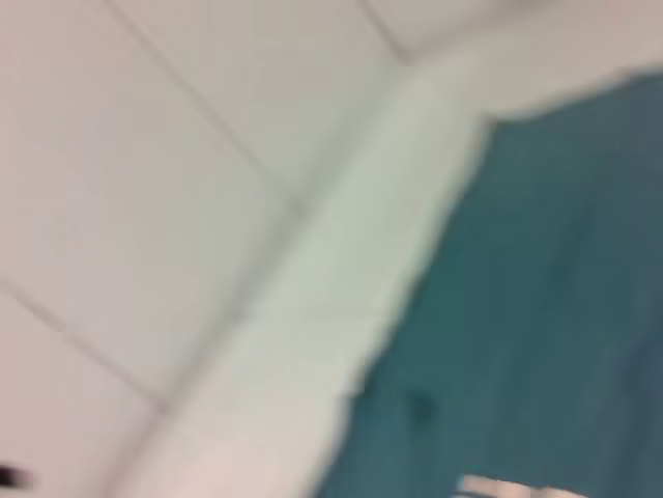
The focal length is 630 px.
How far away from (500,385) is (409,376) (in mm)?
93

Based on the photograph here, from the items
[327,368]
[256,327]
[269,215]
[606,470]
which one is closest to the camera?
[606,470]

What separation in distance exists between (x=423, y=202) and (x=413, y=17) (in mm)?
474

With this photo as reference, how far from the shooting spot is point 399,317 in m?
0.593

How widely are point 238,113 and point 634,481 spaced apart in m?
0.779

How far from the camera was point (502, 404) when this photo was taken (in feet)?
1.462

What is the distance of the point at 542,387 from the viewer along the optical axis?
432mm

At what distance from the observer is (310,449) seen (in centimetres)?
55.6

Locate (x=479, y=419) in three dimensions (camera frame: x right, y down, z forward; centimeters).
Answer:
(10.1, 12.0, 45.1)

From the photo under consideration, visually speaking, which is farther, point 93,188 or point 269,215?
point 269,215

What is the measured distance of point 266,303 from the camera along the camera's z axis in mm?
809

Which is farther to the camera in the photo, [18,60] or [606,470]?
[18,60]

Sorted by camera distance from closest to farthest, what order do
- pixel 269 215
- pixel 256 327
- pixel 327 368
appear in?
pixel 327 368
pixel 256 327
pixel 269 215

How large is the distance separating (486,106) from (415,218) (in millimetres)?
177

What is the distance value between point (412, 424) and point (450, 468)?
5.8 cm

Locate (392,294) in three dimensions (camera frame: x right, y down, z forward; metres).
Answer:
(0.054, 0.042, 0.627)

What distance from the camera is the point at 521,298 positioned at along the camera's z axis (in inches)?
19.72

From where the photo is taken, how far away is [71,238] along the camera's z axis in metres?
0.848

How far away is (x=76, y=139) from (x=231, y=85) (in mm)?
245

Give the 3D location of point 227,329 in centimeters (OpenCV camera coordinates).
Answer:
(-14.8, 10.3, 83.9)

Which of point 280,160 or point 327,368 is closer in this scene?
point 327,368

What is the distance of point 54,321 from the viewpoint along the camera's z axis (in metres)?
0.841

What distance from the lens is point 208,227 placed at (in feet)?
3.139
